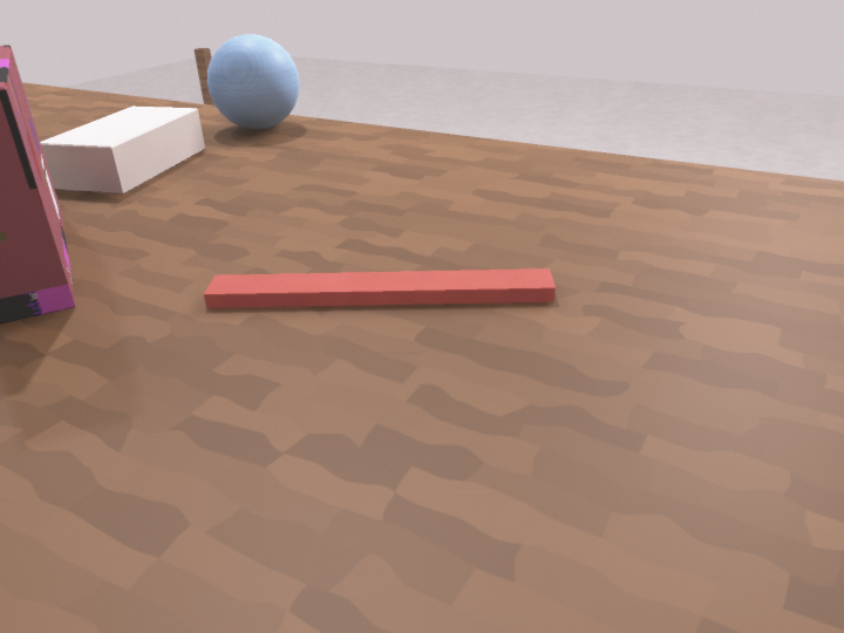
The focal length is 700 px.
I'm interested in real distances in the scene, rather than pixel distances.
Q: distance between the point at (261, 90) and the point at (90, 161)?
0.137 m
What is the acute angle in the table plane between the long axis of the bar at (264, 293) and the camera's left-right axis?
1 degree
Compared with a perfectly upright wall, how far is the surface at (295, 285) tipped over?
90 degrees
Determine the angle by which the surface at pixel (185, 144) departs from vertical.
0 degrees
